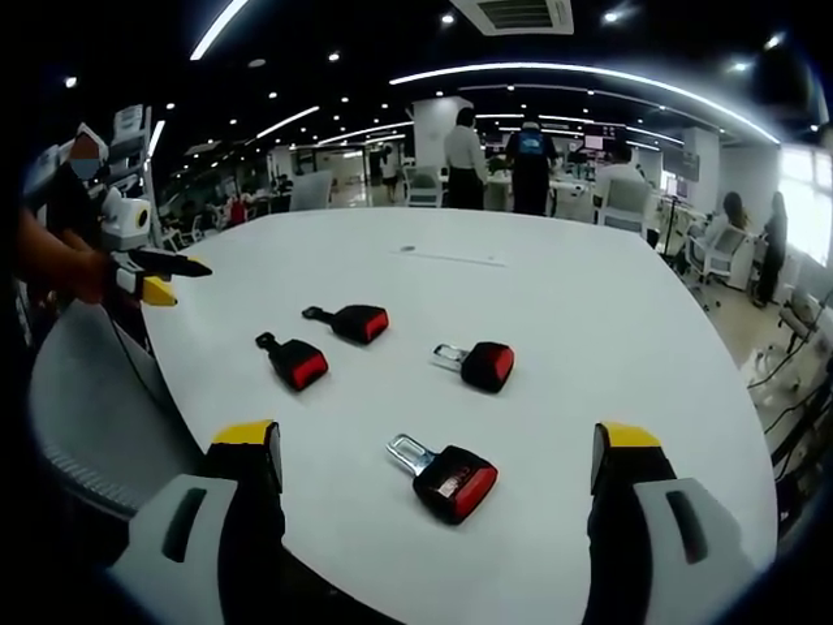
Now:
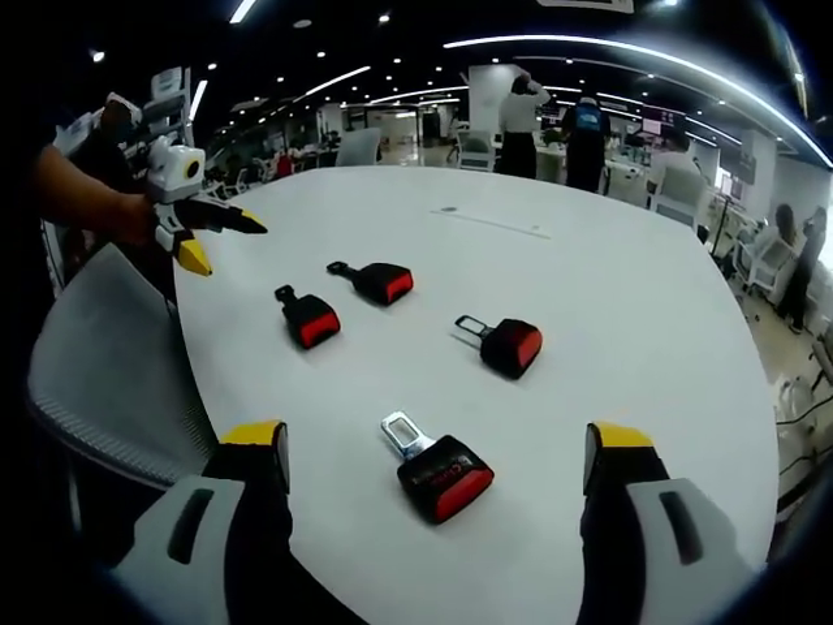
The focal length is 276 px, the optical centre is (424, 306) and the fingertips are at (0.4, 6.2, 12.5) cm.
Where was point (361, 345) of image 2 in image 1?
[349, 382]
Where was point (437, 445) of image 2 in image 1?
[443, 456]
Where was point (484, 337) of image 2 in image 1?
[462, 361]
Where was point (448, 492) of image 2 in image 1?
[462, 492]
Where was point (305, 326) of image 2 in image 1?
[296, 368]
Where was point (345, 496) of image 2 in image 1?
[366, 515]
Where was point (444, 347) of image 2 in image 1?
[427, 374]
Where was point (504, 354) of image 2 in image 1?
[483, 373]
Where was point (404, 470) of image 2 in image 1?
[419, 481]
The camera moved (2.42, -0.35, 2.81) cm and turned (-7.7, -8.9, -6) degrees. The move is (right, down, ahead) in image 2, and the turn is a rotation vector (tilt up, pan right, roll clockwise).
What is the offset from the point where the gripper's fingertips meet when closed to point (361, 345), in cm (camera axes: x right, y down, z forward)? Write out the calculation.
Same point in image 1: (349, 382)
Lens distortion: too large to triangulate
Estimated depth ≈ 28.1 cm
Right of the camera ≈ -6.6 cm
Down from the camera ≈ 4.1 cm
Offset = (right, down, depth) - fingertips = (-6.6, 4.1, 28.1) - (0.4, 6.2, 12.5) = (-7.0, -2.1, 15.6) cm
Would the fingertips close on that exact spot? no
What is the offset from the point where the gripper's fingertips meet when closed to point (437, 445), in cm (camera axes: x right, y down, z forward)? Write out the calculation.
Same point in image 1: (443, 456)
Lens distortion: large, but it has little effect on this depth
Corrected for the turn = (443, 456) rotated by (7.7, 8.9, 6) degrees = (471, 416)
Disparity in x = 471 - 437 = 34 px
Pixels from centre = 471 - 424 = 47 px
Depth = (focal length * move right - pixels from centre * move ahead) / disparity = (276 * 2.42 - 47 * 2.81) / 34 = (667.92 - 132.07) / 34 = 535.85 / 34 = 15.8 cm
Right of the camera ≈ 0.8 cm
Down from the camera ≈ 8.8 cm
Offset = (right, down, depth) - fingertips = (0.8, 8.8, 15.8) - (0.4, 6.2, 12.5) = (0.4, 2.6, 3.3) cm
Would the fingertips close on that exact spot? no
